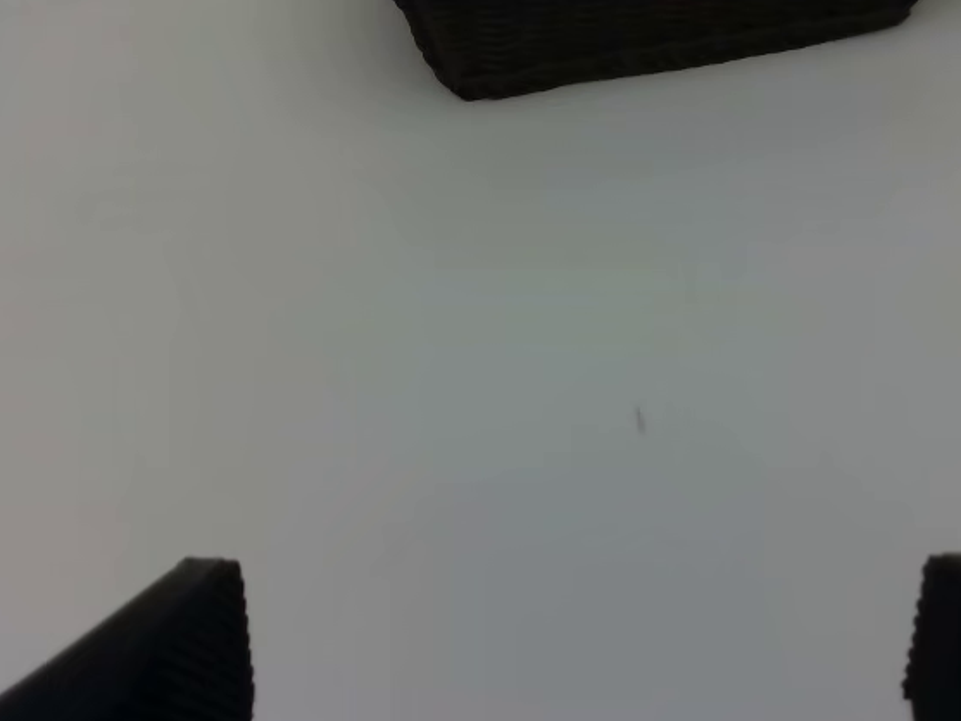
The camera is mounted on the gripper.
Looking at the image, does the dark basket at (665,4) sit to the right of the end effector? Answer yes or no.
yes
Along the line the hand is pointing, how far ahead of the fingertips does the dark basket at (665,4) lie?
39.0 cm
